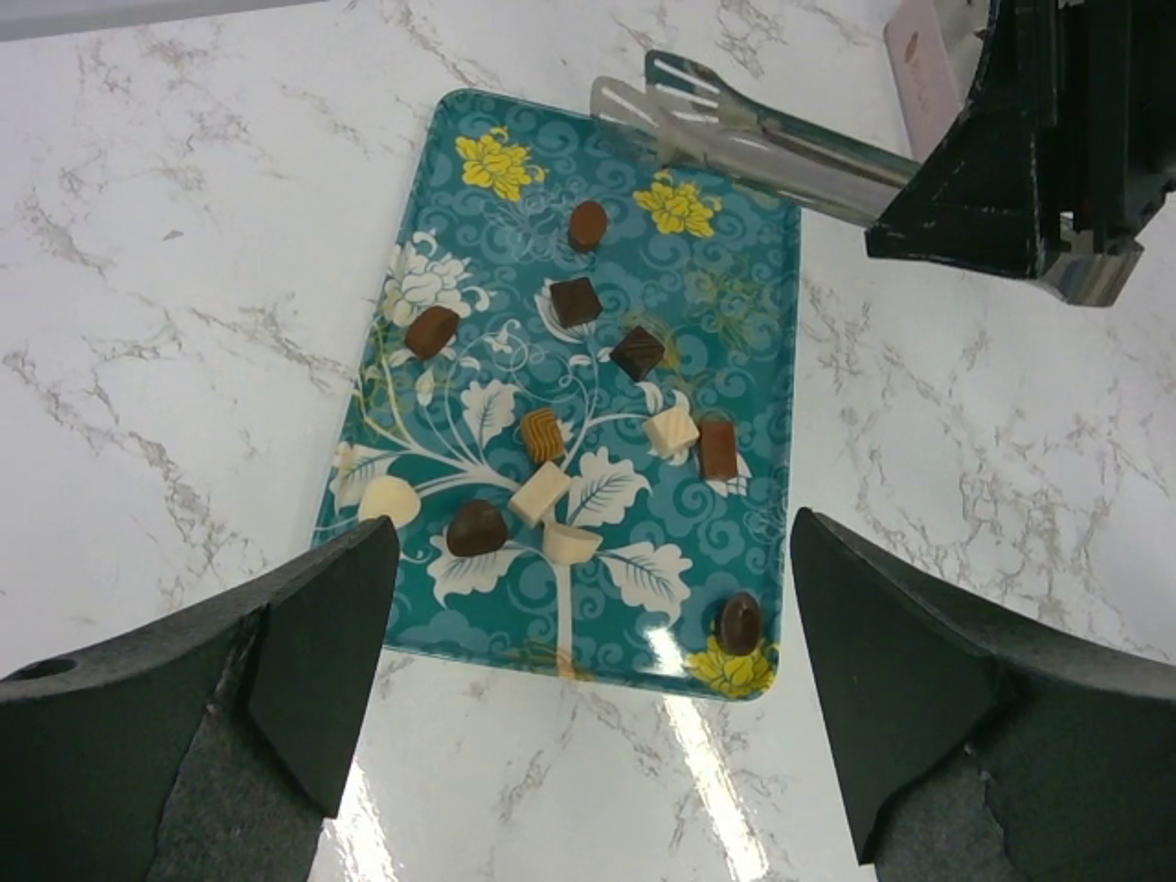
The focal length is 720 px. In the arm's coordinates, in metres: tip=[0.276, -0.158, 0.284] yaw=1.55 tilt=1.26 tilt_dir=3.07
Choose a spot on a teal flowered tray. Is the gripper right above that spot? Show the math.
Teal flowered tray: at (695, 261)
Where the gripper would land: (518, 656)
Offset right in the image ≈ 0.112 m
Offset up in the image ≈ 0.263 m
Image right, in the arm's axes = (cos(yaw), sin(yaw)) = (cos(1.55), sin(1.55)) = (0.021, 1.000)
Image up, in the arm's axes = (-sin(yaw), cos(yaw)) = (-1.000, 0.021)
Move = offset right × image right + offset up × image up = 0.112 × (0.021, 1.000) + 0.263 × (-1.000, 0.021) = (-0.261, 0.118) m
New position = tip + move = (0.276, -0.158) + (-0.261, 0.118) = (0.015, -0.040) m
Length of the move = √((-0.261)² + 0.118²) = 0.286 m
Lined up (within 0.02 m)? 0.286 ≥ 0.02, so no
